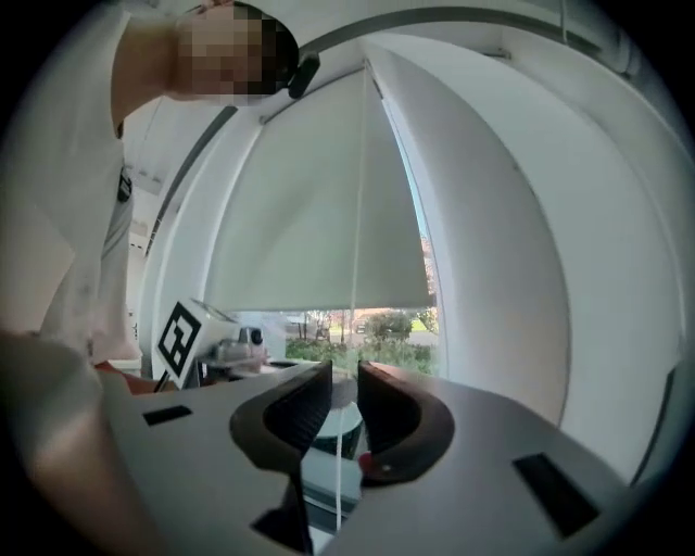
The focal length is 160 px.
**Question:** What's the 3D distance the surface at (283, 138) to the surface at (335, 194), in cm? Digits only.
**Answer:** 52.5

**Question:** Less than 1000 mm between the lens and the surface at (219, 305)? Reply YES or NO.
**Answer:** YES

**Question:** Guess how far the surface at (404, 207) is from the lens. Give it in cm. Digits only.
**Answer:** 26.3

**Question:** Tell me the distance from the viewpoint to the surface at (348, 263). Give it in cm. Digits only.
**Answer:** 28.5

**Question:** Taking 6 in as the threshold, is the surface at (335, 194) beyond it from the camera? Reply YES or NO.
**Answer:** YES

